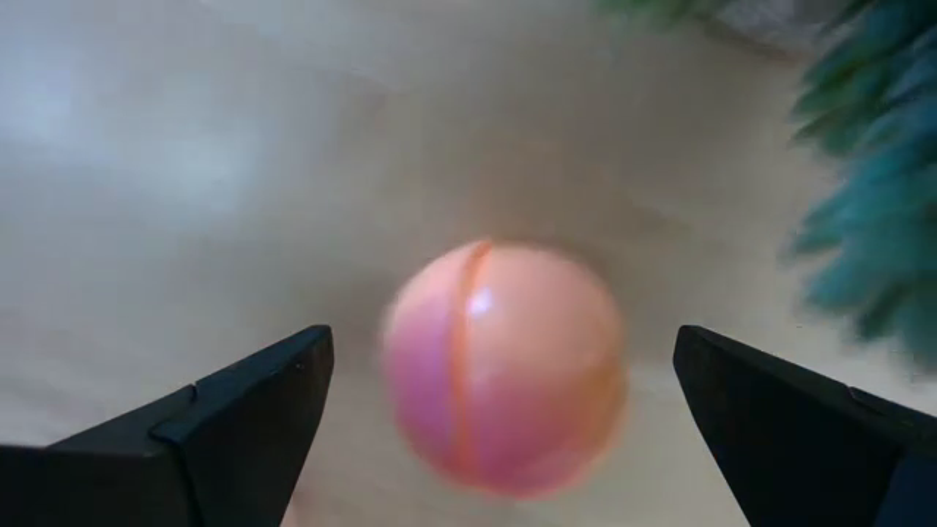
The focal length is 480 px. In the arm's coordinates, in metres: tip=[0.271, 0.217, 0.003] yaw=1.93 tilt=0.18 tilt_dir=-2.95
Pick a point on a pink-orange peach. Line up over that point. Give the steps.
Pink-orange peach: pixel (504, 384)
Spot straight below the gripper: (516, 351)
Error right in the image ≈ -0.005 m
Error up in the image ≈ 0.002 m
Image right, in the arm's axes = (cos(yaw), sin(yaw)) = (cos(1.93), sin(1.93)) = (-0.352, 0.936)
Image up, in the arm's axes = (-sin(yaw), cos(yaw)) = (-0.936, -0.352)
Move = error right · image right + error up · image up = -0.005 · (-0.352, 0.936) + 0.002 · (-0.936, -0.352) = (0.000, -0.005) m
Target = tip + move = (0.271, 0.217) + (0.000, -0.005) = (0.271, 0.212) m
Length of the move = √(0.000² + (-0.005)²) = 0.005 m
Already lined up (within 0.02 m)? 0.005 < 0.02, so yes
